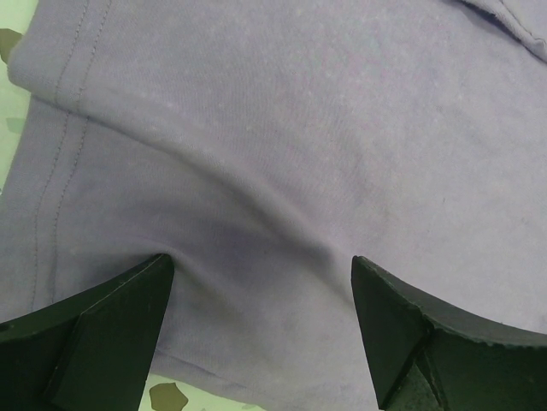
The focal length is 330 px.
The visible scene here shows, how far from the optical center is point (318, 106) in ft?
0.531

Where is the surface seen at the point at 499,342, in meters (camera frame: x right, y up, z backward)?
(0.038, -0.023, -0.056)

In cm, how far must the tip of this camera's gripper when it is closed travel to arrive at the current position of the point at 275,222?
2.5

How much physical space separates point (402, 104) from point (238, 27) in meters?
0.092

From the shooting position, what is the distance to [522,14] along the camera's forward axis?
189 mm

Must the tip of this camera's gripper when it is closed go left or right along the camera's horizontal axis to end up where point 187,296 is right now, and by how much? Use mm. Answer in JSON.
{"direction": "left", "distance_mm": 35}

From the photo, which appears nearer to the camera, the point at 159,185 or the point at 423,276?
the point at 159,185

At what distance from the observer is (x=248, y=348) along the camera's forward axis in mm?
173

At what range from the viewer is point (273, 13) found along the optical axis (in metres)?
0.147

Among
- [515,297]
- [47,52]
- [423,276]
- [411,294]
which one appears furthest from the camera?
[515,297]

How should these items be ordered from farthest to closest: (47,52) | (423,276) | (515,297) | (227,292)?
1. (515,297)
2. (423,276)
3. (227,292)
4. (47,52)

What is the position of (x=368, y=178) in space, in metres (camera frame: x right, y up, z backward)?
(0.048, 0.016, -0.178)

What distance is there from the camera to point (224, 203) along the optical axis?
6.10 inches

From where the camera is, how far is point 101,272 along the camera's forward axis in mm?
143

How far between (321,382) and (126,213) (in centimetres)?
14.3

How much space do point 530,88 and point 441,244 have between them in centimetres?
11.2

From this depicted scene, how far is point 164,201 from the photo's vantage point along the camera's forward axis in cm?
14.6

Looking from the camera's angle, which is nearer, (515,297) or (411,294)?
(411,294)

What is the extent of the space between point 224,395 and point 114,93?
0.154m

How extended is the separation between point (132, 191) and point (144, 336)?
0.196 feet

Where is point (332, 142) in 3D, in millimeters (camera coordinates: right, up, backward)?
(27, 33, -167)

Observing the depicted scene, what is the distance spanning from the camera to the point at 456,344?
64 millimetres

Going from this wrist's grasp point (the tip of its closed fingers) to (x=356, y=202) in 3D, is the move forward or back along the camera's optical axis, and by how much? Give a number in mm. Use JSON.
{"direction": "forward", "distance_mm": 30}

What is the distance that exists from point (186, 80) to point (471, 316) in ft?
0.435

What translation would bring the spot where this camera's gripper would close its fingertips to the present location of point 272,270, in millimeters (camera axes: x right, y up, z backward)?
(5, -7, -21)

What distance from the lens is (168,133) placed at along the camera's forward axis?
0.141 metres

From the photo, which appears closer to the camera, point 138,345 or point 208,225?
point 138,345
